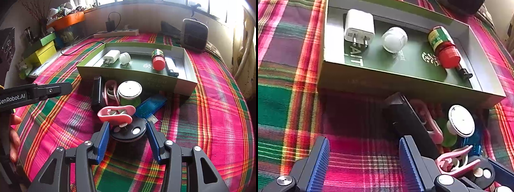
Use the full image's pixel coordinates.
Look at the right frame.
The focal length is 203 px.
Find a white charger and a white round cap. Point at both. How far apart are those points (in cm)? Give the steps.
White charger: pixel (359, 25), depth ≈ 22.1 cm
White round cap: pixel (395, 38), depth ≈ 22.5 cm
Offset in the image plane ≈ 4.3 cm
Depth offset = 22.5 - 22.1 = 0.4 cm
Distance = √(offset in the image plane² + depth offset²) = √(4.3² + 0.4²) = 4.3 cm
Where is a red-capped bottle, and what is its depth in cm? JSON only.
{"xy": [443, 45], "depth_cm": 24.9}
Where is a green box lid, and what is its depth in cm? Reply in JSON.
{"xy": [405, 81], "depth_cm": 17.6}
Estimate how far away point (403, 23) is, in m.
0.288
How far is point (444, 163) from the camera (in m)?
0.154
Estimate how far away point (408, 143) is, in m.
0.106
